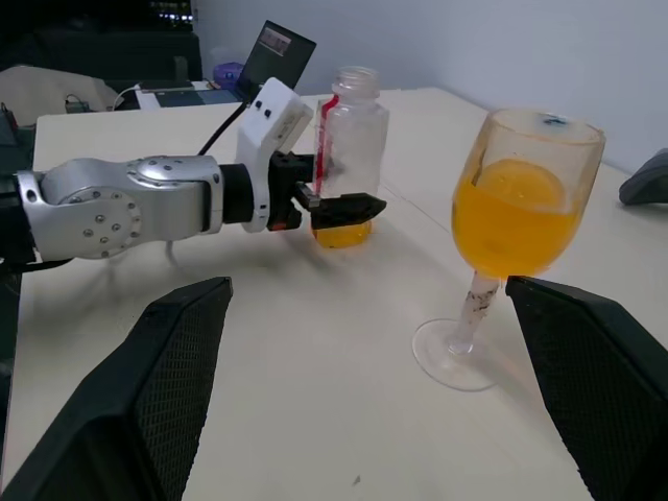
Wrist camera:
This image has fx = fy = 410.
In this picture, how far from the camera is the little orange drink at [343, 235]? Use a full sentence.
Answer:
The range from the camera to the little orange drink at [343, 235] is 39.8 cm.
